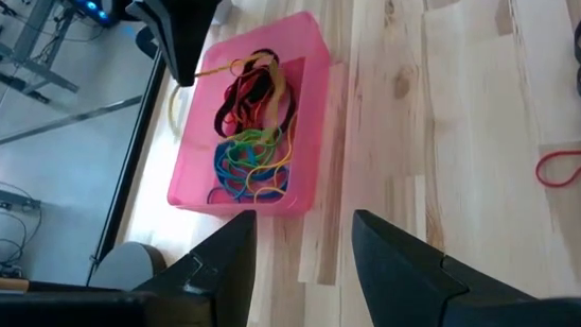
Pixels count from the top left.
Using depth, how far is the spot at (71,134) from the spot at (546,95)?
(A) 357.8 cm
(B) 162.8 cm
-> A
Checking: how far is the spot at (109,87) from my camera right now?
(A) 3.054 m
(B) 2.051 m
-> A
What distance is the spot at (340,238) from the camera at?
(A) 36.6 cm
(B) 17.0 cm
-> A
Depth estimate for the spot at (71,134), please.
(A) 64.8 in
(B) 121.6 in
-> B
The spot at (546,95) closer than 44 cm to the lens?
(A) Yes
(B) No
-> A
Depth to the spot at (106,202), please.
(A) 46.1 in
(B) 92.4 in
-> B
